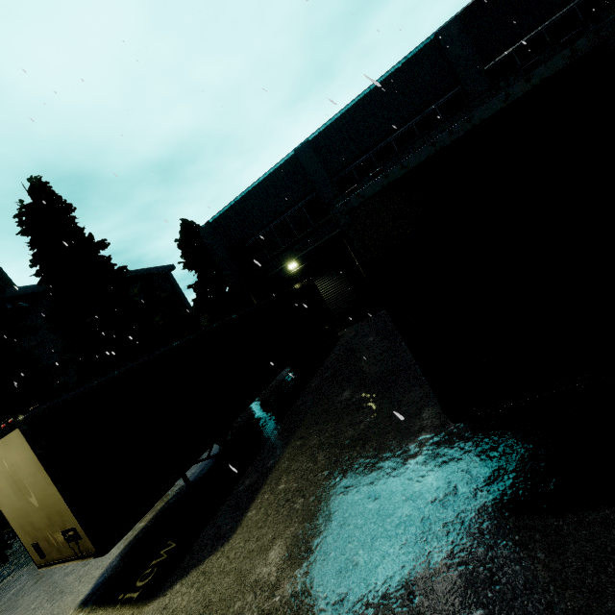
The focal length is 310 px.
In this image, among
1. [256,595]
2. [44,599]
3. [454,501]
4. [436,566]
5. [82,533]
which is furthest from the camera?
[44,599]

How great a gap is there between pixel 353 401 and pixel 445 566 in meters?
4.90

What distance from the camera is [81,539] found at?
15.8 feet

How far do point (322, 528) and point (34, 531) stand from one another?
16.6ft

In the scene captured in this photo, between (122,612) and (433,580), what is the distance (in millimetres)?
5255

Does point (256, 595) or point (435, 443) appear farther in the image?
point (435, 443)

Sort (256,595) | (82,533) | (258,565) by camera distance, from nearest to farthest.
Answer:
1. (256,595)
2. (258,565)
3. (82,533)

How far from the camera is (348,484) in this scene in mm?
4949

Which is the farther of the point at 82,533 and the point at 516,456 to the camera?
the point at 82,533

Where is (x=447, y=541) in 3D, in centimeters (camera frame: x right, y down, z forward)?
(147, 246, 324)

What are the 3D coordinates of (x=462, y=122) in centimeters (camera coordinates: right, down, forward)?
(127, -151, 251)

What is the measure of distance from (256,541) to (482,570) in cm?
343

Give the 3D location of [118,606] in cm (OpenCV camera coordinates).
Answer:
(-320, 507, 521)

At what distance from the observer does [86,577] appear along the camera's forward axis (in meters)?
6.83

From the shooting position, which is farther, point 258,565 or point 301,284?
point 301,284

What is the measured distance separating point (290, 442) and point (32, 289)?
3148 centimetres

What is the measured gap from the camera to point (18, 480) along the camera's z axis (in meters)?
5.05

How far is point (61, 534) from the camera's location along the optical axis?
16.3ft

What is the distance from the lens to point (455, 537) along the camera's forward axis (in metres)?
3.23

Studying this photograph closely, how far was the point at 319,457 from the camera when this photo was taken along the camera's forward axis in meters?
6.20

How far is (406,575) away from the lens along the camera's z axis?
3.14 m

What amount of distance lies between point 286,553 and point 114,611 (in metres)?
3.47

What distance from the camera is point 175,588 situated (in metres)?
4.86
